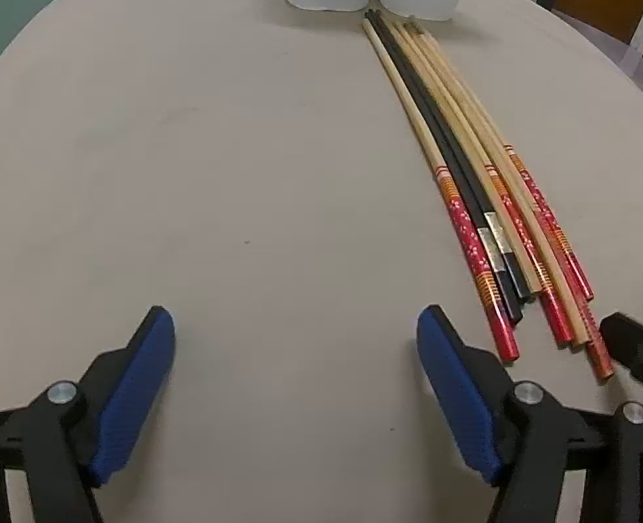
Work out how far the point at (447, 237) is from the camera's viewpoint. I need it in meters.
=> 0.148 meters
Depth to the point at (415, 158), please. I need it in meters.
=> 0.170 meters
Given the point at (210, 319) and the point at (428, 234), return the one closer to the camera.
=> the point at (210, 319)
For this image, determine the depth of the point at (180, 168). I need it in meters.
=> 0.152 meters
